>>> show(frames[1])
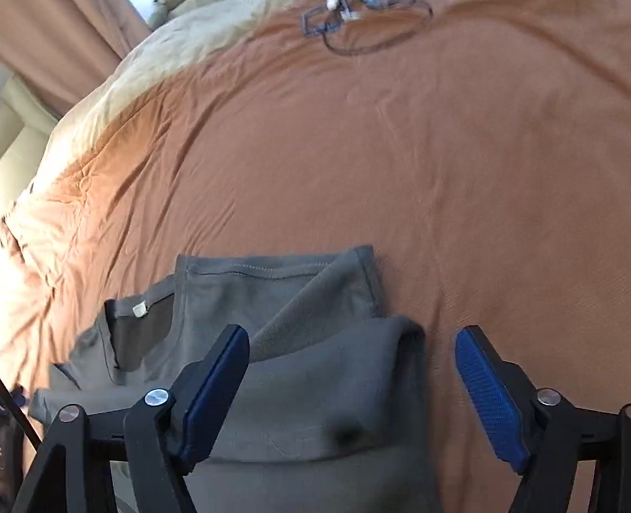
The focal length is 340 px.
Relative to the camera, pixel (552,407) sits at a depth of 6.3 cm.
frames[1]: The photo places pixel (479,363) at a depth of 9.0 cm.
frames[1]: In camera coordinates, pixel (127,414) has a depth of 7.0 cm.
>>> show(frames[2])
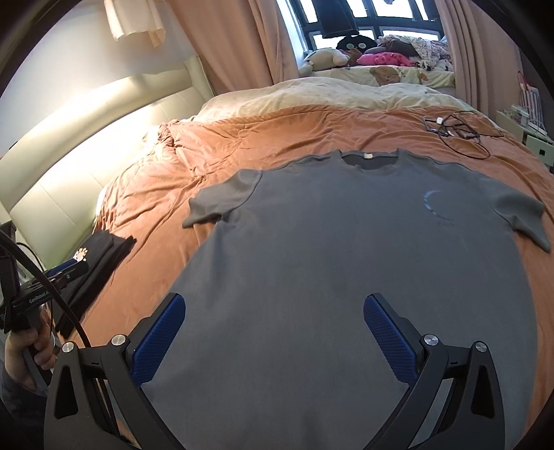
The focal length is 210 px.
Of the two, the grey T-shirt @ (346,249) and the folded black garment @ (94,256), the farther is the folded black garment.
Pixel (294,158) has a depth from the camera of 64.8 cm.
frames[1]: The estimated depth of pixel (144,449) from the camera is 6.0 cm.
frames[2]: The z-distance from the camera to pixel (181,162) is 89.4 cm.
